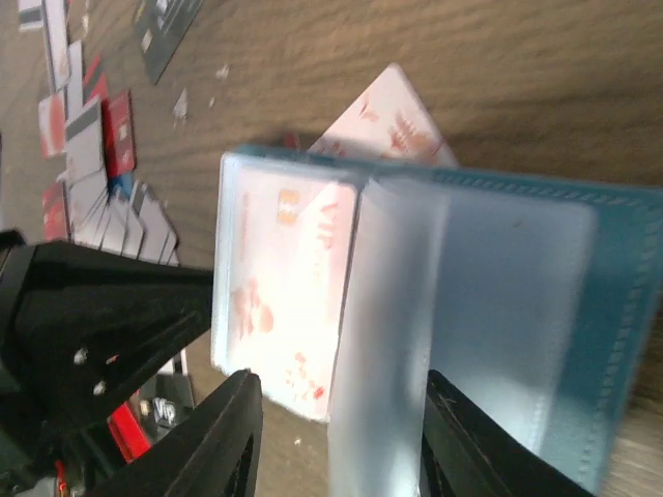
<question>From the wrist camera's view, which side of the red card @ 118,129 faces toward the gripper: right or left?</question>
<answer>Right</answer>
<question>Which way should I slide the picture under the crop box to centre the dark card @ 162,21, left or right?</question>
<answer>Right</answer>
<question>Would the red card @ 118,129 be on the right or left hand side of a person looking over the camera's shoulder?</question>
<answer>Left</answer>
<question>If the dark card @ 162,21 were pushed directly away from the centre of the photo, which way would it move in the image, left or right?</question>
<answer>Left</answer>
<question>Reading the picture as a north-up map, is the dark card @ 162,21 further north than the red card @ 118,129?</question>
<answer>Yes</answer>
